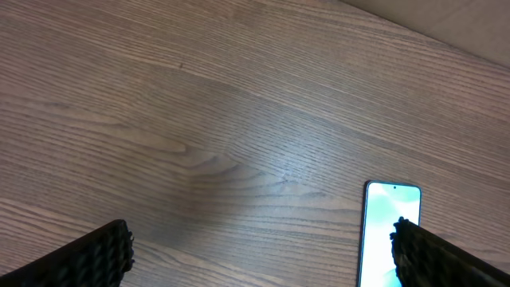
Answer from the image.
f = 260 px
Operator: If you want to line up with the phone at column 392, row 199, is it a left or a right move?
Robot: In the photo, the phone at column 392, row 199 is found to the right of the gripper.
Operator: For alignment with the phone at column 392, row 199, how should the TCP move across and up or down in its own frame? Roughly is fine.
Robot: The sideways and vertical offset from the gripper's axis to the phone at column 392, row 199 is 18 cm to the right and 14 cm down.
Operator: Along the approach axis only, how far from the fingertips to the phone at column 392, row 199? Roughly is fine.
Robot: Along where the gripper points, the separation between its tips and the phone at column 392, row 199 is 20 cm.
